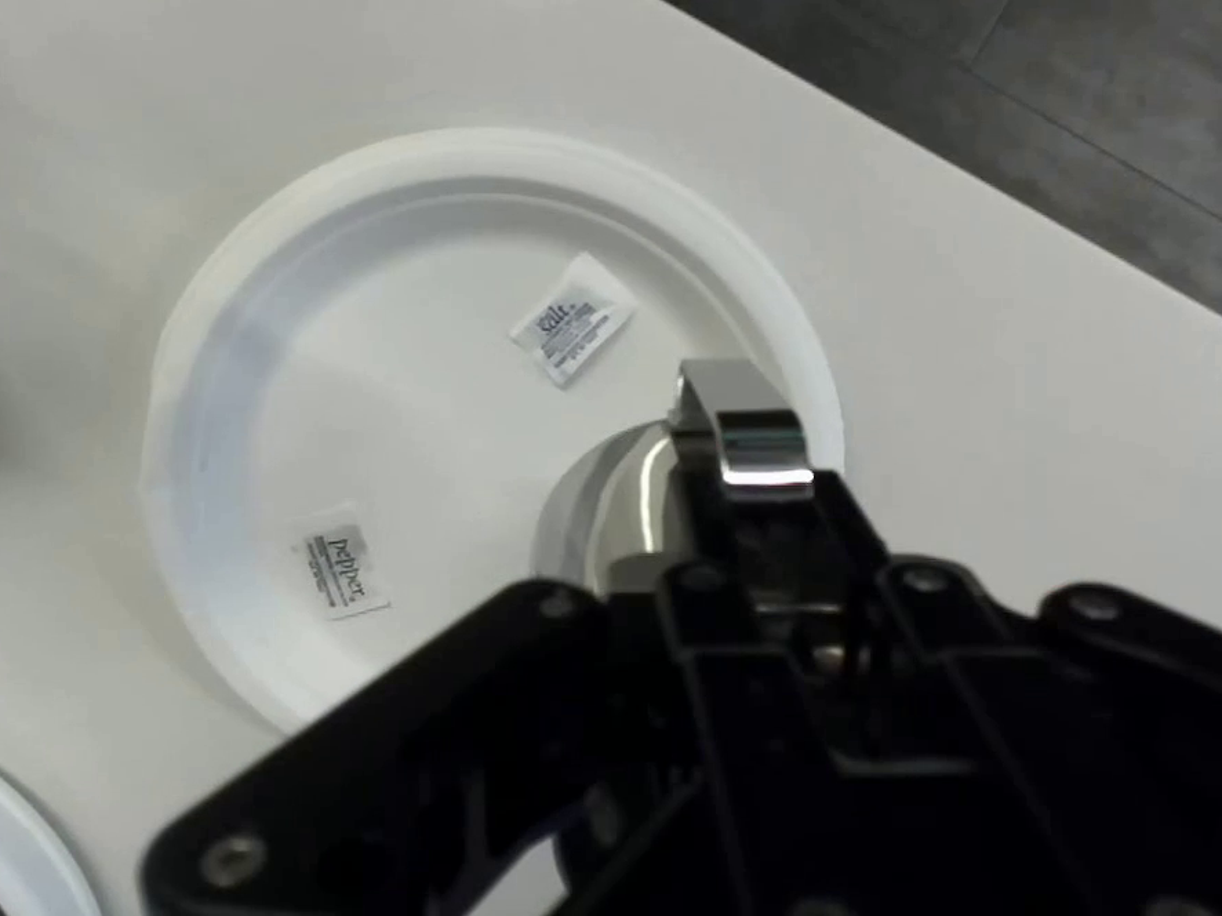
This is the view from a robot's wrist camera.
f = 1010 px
Operator: If the pepper packet at (x=341, y=564) were spun around to face directly toward the salt packet at (x=573, y=323), which side of the picture would it be facing, left or right?
Robot: right
Operator: Suppose a light puff of air blows the pepper packet at (x=341, y=564) slightly toward the camera's right. Do the pepper packet at (x=341, y=564) and the salt packet at (x=573, y=323) end up further apart or closer together?
Robot: closer together
Operator: Suppose a haze effect is added that grows stronger toward the top of the picture; which of the salt packet at (x=573, y=323) or the pepper packet at (x=341, y=564) looks hazier?
Robot: the salt packet
